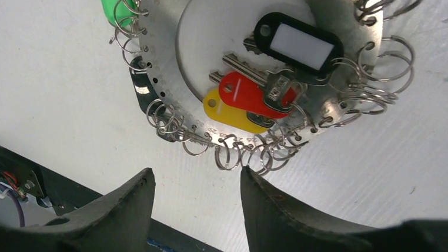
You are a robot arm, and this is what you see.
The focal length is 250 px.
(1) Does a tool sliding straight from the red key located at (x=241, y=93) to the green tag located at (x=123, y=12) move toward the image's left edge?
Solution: Yes.
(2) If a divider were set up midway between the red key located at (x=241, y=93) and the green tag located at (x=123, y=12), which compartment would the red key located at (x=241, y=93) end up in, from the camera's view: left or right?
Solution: Right.
